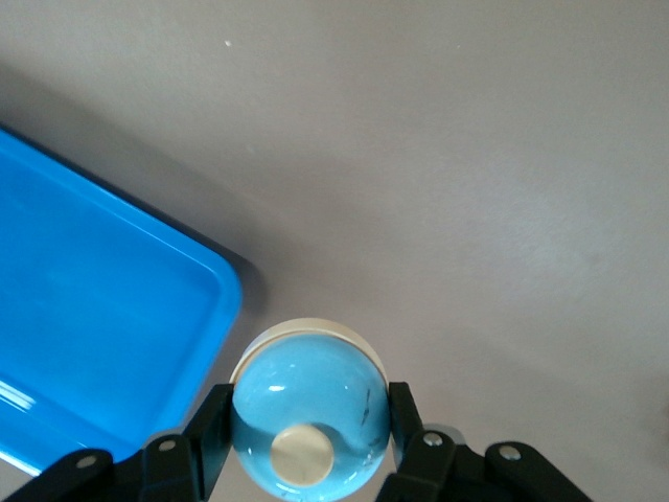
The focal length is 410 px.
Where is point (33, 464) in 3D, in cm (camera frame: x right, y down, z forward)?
(-26.8, 18.8, 35.5)

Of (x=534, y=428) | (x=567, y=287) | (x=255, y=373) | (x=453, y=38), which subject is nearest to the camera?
(x=255, y=373)

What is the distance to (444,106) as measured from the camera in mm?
303

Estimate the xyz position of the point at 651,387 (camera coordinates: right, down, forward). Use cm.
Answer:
(25.2, 10.8, 32.1)

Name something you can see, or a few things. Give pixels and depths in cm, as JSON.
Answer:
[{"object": "light-blue bell", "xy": [314, 388], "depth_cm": 13.0}]

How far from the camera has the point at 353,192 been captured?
0.32 meters

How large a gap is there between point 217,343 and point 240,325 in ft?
0.11

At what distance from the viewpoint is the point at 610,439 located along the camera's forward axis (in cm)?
33.1

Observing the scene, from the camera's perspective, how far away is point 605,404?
0.33 m

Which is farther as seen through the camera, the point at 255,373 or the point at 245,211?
the point at 245,211

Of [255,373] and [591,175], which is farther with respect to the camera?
[591,175]

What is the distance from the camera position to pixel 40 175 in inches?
13.35

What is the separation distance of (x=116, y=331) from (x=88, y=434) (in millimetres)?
110

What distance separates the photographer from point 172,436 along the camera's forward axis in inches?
4.53

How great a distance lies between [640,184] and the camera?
298 millimetres

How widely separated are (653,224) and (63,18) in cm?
48.6

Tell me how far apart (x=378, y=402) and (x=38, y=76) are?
1.235 feet

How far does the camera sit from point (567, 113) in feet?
0.97
